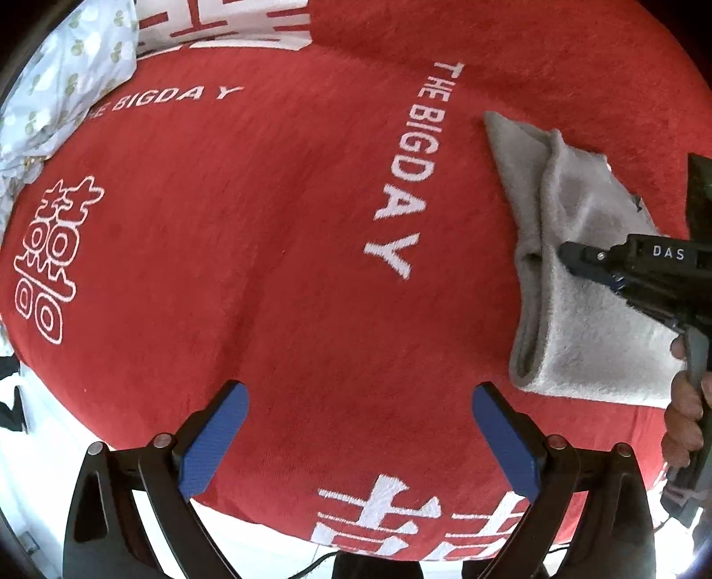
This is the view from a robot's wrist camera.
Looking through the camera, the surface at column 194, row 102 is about 19.3 centimeters away.
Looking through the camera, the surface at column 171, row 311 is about 17.2 centimeters away.
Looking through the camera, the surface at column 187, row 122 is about 18.9 centimeters away.
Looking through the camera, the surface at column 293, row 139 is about 20.5 centimeters away.
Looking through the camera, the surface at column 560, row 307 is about 15.7 centimeters away.
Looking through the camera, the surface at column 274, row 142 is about 20.1 centimeters away.
